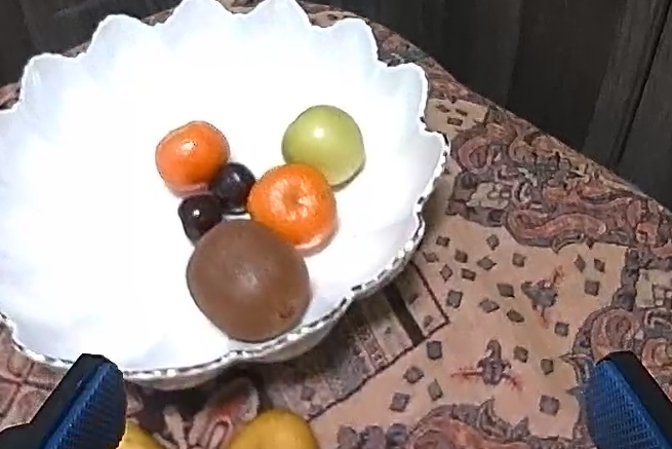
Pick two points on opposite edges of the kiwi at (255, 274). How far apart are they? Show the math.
Real size ≈ 5.3 cm
Endpoints: (210, 320), (286, 243)
Apparent size = sqrt((286 - 210)^2 + (320 - 243)^2) = 108 px
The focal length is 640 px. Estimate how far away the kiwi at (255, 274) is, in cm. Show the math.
Distance from the camera = focal length * real size / apparent size = 640 * 5.3 / 108 = 31.4 cm
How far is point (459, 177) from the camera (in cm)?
39.3
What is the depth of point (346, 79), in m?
0.403
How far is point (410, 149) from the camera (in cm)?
35.3
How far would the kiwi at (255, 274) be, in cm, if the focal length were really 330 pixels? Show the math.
Distance from the camera = focal length * real size / apparent size = 330 * 5.3 / 108 = 16.2 cm
